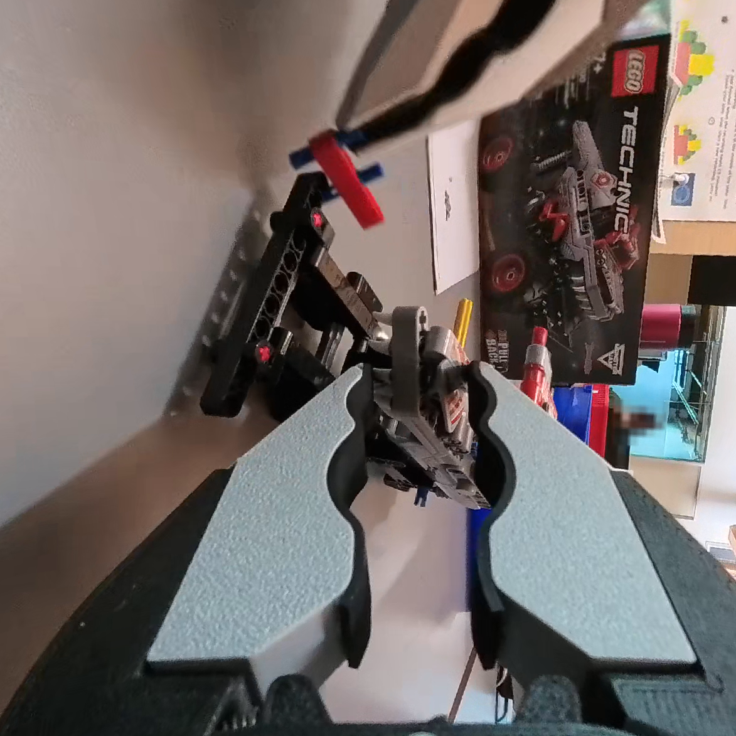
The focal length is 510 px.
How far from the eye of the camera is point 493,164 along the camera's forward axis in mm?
432

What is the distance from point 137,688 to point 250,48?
17.6cm

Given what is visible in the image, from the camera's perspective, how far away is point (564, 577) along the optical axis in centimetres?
6.8

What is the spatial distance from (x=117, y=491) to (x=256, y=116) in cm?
12.2

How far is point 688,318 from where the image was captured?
1.935 feet

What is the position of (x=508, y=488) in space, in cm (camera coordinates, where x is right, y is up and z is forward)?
(2.5, -2.2, 8.6)

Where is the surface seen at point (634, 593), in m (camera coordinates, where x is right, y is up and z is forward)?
(0.038, -0.032, 0.065)

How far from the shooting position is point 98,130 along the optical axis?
12.6 centimetres

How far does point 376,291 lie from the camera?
262 millimetres

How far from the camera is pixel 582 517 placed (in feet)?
0.255

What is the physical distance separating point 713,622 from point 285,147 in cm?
18.4

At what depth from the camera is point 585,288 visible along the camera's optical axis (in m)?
0.423

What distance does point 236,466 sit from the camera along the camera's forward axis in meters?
0.096

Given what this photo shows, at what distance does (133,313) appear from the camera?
134 mm

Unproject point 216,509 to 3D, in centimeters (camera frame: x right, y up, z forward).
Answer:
(-2.5, -2.5, 8.6)
